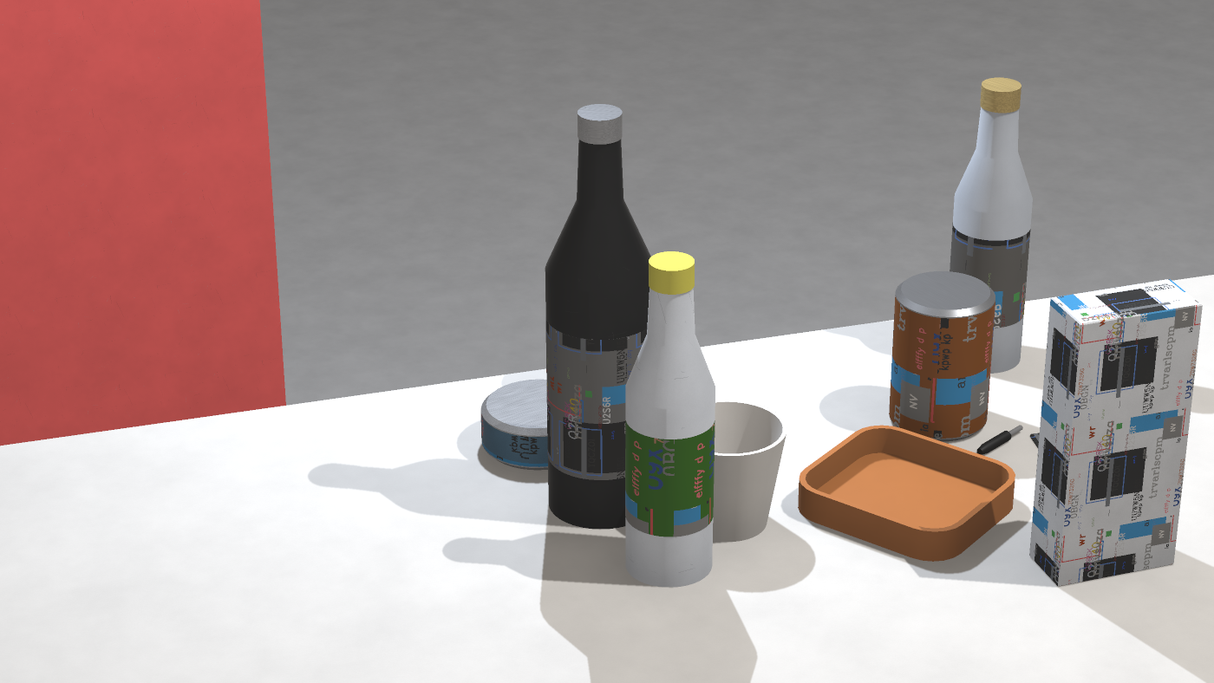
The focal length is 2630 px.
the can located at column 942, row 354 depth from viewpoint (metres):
1.93
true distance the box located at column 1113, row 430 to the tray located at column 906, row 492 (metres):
0.20
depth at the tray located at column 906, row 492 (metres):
1.89
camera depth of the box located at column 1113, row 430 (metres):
1.74
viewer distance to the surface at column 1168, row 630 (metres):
1.74
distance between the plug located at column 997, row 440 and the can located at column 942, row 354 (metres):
0.08
